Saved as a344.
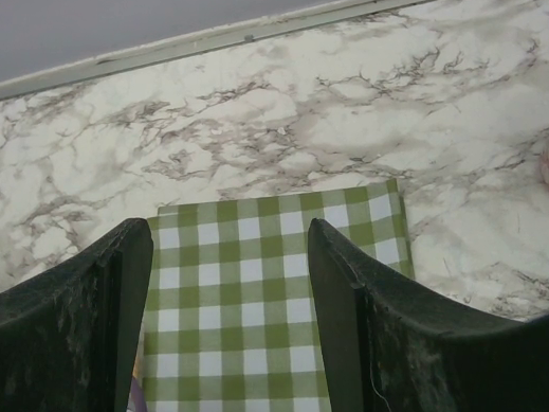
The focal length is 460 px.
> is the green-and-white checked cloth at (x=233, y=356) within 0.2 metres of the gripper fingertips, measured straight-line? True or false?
false
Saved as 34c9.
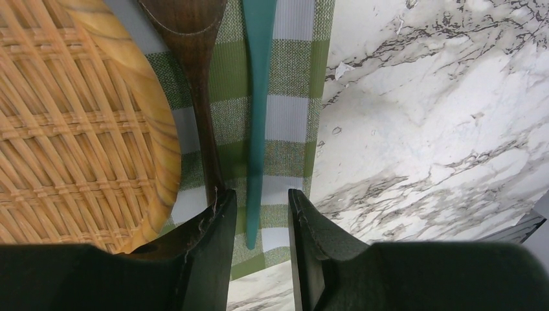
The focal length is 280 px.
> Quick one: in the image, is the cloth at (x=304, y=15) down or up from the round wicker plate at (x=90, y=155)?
up
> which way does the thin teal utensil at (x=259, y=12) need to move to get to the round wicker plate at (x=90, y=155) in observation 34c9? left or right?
left
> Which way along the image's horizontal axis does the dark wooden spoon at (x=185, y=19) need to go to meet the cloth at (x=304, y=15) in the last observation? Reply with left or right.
right
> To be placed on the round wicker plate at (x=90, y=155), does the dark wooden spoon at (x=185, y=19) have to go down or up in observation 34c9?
down
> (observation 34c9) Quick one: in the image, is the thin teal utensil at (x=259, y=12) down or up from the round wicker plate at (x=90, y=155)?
up
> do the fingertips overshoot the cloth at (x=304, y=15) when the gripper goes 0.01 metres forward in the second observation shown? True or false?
false
